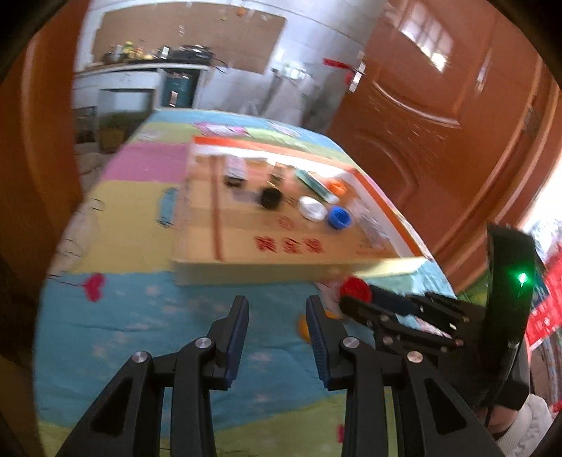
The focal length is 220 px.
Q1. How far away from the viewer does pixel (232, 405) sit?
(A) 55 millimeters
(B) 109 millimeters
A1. (B) 109 millimeters

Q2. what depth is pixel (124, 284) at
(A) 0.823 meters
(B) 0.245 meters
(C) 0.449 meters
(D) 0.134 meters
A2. (D) 0.134 meters

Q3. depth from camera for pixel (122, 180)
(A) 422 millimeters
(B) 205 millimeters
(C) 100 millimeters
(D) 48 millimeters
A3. (B) 205 millimeters

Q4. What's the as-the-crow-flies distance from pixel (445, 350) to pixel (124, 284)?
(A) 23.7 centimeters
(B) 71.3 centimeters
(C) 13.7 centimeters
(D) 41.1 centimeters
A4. (A) 23.7 centimeters

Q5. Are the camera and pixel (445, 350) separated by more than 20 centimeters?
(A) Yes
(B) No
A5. (B) No

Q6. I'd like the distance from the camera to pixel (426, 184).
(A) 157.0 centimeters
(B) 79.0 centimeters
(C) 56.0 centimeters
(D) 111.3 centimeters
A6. (C) 56.0 centimeters

